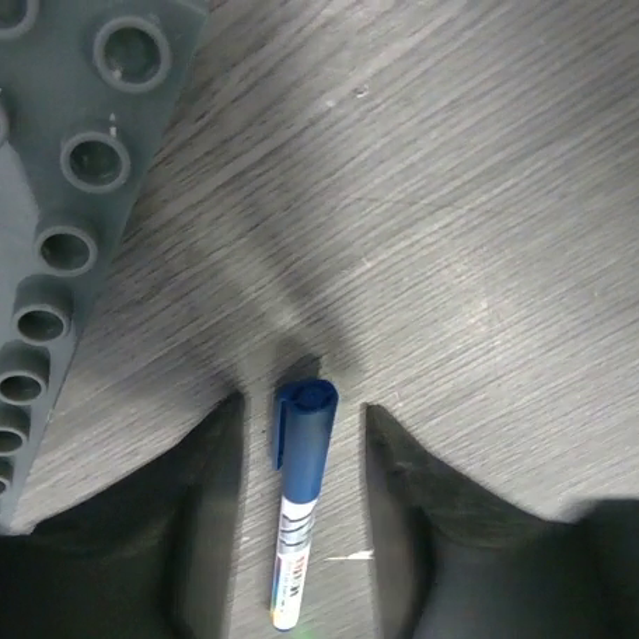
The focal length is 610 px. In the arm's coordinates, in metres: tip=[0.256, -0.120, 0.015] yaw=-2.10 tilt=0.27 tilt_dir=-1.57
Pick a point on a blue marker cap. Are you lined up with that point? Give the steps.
Blue marker cap: pixel (304, 402)
Spot straight below the gripper: (300, 412)
Gap right in the picture ~ 0.000 m
Gap up in the picture ~ 0.009 m
Picture right, in the arm's axes = (cos(yaw), sin(yaw)) = (cos(-2.10), sin(-2.10)) = (-0.505, -0.863)
Picture up, in the arm's axes = (-sin(yaw), cos(yaw)) = (0.863, -0.505)
Move = gap right * picture right + gap up * picture up = 0.000 * (-0.505, -0.863) + 0.009 * (0.863, -0.505) = (0.008, -0.005) m
Target = tip + move = (0.256, -0.120) + (0.008, -0.005) = (0.264, -0.125) m
Distance to move = sqrt(0.008**2 + (-0.005)**2) = 0.009 m
Lined up (within 0.02 m)? 0.009 < 0.02, so yes
